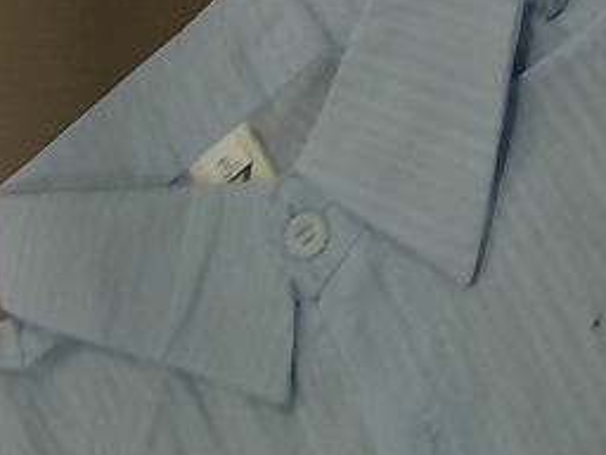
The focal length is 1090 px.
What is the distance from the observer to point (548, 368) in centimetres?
26.7

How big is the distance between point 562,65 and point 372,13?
0.060 metres

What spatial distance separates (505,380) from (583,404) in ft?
0.071

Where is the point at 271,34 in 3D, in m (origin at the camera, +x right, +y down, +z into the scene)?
(-0.009, -0.058, 0.327)

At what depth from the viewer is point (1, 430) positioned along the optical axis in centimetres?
38.3

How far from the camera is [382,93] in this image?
30.1 centimetres

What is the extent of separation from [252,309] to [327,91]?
0.067 meters

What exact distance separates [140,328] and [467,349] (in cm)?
11.3

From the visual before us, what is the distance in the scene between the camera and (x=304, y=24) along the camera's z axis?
321 mm

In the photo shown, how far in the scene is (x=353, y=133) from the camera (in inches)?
12.06

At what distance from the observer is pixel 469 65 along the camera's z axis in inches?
11.19

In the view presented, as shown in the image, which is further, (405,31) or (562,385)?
(405,31)

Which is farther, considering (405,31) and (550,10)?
(405,31)

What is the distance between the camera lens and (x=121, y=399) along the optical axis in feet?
1.156

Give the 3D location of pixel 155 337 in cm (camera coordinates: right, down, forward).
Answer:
(-4.4, 3.3, 34.4)

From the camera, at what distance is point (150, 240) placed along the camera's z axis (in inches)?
13.65

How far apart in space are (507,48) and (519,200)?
0.129 ft

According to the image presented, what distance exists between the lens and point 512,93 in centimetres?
27.9

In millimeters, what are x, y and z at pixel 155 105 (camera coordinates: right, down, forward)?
(-46, -39, 353)

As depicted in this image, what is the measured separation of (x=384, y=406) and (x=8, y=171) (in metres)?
0.172
